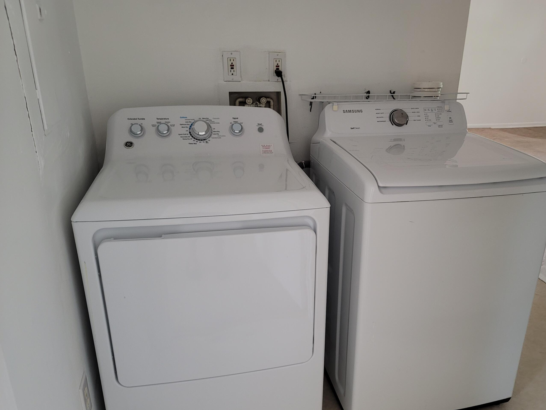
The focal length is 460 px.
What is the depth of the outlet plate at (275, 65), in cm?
193.2
